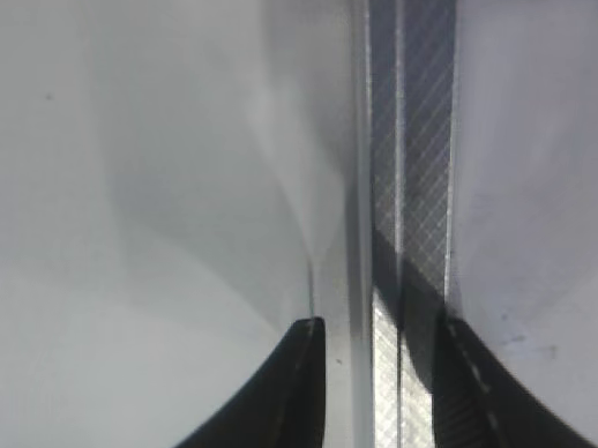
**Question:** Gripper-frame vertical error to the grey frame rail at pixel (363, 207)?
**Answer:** 1.3 in up

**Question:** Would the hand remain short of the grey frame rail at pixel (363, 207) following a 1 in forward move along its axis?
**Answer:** no

